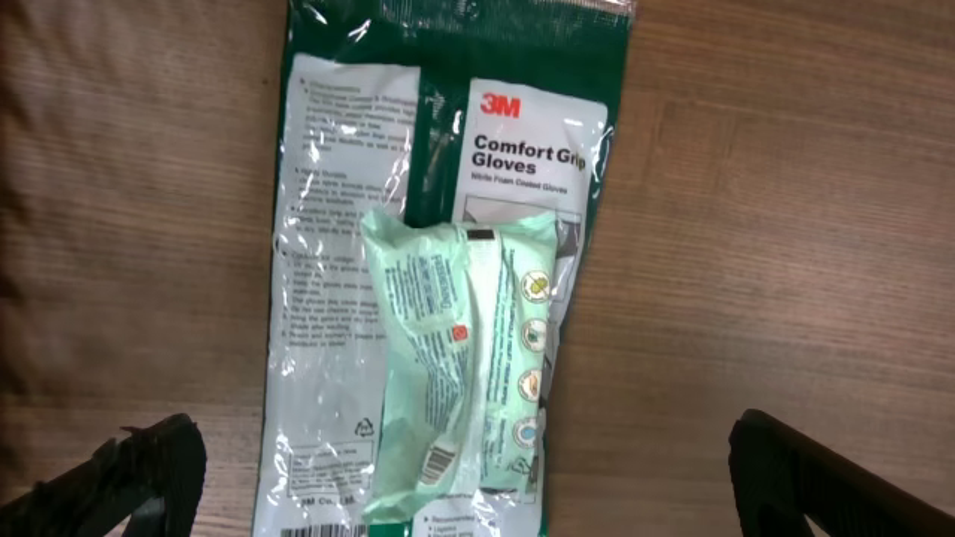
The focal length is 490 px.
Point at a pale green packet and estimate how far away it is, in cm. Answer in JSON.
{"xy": [458, 273], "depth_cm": 18.0}
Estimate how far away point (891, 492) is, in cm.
6.2
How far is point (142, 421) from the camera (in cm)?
21.2
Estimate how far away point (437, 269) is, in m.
0.177
